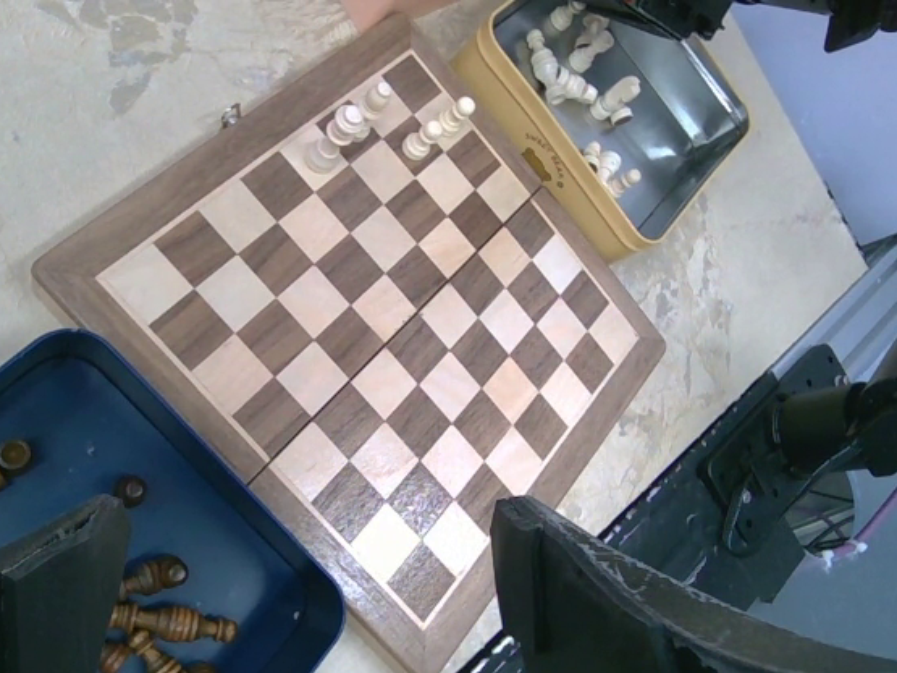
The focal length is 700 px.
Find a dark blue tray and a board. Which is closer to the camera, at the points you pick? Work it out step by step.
Dark blue tray: at (65, 397), depth ~ 33.0 cm
Board: at (380, 322), depth ~ 38.8 cm
Comparison: 33.0 < 38.8
Closer: dark blue tray
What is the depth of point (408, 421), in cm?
38.3
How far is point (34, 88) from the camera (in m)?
0.357
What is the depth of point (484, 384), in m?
0.410
